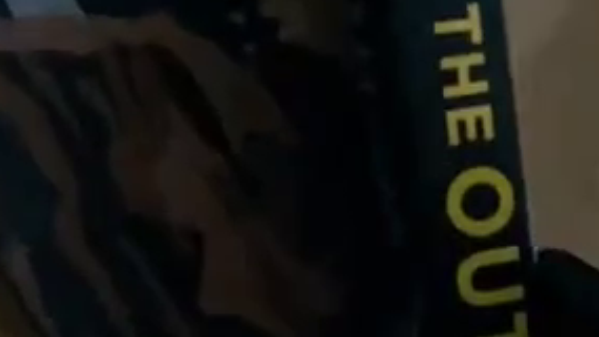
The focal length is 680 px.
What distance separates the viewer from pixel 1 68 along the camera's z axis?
13.5 centimetres

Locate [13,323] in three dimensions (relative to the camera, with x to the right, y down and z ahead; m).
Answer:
(-0.052, 0.029, 0.137)

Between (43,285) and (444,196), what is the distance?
83 millimetres

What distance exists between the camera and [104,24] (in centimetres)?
14.7

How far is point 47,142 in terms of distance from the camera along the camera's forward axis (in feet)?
0.453

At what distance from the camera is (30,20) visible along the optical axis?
0.456 ft

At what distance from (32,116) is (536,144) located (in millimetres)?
259

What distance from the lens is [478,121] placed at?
91 mm

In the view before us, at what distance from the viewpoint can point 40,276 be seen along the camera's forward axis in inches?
5.38

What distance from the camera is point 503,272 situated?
0.299ft

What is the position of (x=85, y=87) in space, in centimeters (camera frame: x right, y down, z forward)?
(-4.1, -1.6, 14.3)

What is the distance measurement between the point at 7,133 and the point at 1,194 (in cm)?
1.1

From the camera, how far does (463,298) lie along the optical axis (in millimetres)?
92

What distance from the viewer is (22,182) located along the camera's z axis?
13.5 centimetres

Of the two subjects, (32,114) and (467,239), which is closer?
(467,239)

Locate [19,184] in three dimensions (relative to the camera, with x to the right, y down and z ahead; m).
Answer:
(-0.050, 0.003, 0.135)

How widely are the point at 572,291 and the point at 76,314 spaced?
0.096 m

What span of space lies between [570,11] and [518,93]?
10.9 cm

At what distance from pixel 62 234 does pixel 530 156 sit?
0.807 ft
